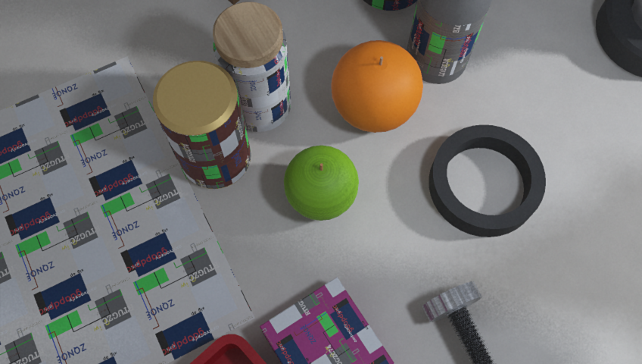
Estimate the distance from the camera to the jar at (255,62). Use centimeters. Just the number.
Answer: 52.3
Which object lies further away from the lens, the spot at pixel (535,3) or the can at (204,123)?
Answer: spot at pixel (535,3)
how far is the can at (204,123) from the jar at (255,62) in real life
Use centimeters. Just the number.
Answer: 6.5
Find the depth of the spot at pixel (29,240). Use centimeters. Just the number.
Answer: 59.5
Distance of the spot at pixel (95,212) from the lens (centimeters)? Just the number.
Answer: 60.5
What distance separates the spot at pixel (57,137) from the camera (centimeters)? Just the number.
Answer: 63.3
